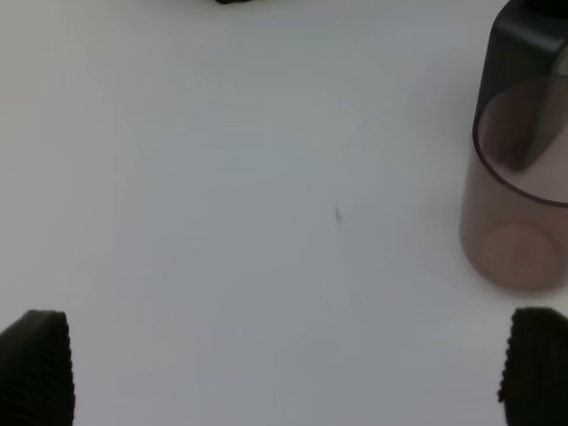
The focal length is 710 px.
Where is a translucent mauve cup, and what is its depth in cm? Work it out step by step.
Location: (551, 176)
Opposite edges: (536, 290), (565, 77)
Size in pixels = √((565 - 536)² + (290 - 77)²) = 215 px
Real size ≈ 10.6 cm
Distance = focal length · real size / size in pixels = 710 · 10.6 / 215 = 35.0 cm
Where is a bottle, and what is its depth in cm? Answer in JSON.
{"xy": [546, 34], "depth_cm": 33.8}
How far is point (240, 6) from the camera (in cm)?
50.3
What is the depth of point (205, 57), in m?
0.476
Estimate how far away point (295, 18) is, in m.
0.492
